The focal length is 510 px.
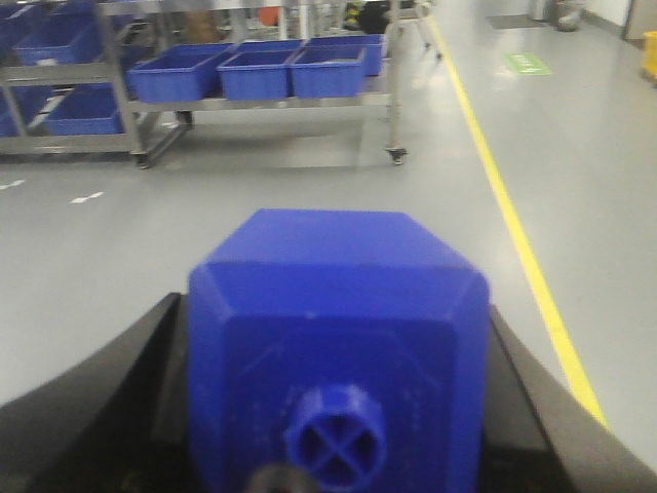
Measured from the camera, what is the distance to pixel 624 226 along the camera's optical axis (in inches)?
78.21

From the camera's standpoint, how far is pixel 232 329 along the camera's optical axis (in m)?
0.070

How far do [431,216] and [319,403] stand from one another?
2.208 meters

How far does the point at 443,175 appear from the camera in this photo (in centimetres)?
243.4

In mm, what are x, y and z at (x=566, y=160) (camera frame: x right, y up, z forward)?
(1212, 306, 2500)

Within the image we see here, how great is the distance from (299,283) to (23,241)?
8.169 feet

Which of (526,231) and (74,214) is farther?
(74,214)

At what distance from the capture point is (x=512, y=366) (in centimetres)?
9.0

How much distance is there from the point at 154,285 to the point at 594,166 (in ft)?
6.752

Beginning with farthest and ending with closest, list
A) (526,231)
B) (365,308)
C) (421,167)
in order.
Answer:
(421,167)
(526,231)
(365,308)

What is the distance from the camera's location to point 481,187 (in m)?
2.267

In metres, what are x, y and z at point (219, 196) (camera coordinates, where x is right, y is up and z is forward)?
(-0.472, 0.130, 2.455)

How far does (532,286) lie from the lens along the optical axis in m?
1.742

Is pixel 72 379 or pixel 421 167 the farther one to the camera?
pixel 421 167

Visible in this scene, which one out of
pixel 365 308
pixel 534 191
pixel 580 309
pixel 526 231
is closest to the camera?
pixel 365 308

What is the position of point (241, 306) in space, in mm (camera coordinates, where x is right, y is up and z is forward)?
(-11, -12, 71)

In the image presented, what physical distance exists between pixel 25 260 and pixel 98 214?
0.366 m

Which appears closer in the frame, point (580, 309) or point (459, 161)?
point (580, 309)

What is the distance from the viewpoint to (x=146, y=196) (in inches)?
96.49

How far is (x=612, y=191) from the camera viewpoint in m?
2.227

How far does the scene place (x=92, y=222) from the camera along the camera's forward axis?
228.0 cm

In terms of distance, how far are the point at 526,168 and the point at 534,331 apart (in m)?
1.068
